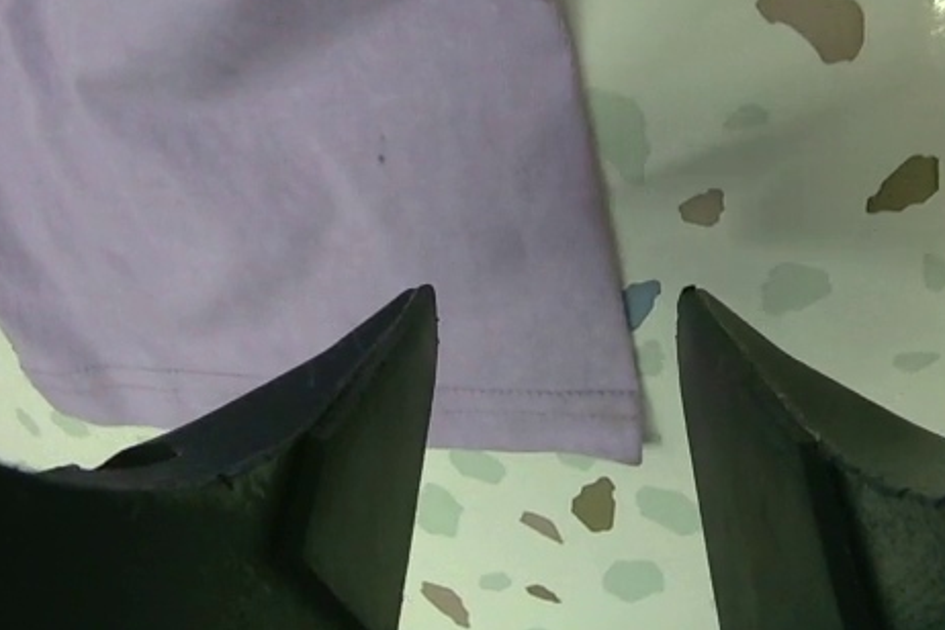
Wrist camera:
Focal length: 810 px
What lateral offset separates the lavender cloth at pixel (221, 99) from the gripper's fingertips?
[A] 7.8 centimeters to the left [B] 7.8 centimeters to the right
A

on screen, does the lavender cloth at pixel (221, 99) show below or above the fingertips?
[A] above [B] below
A

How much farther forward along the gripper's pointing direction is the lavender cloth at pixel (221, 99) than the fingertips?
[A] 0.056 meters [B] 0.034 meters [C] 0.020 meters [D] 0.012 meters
A

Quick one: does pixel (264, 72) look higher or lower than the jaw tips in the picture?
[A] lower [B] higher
B

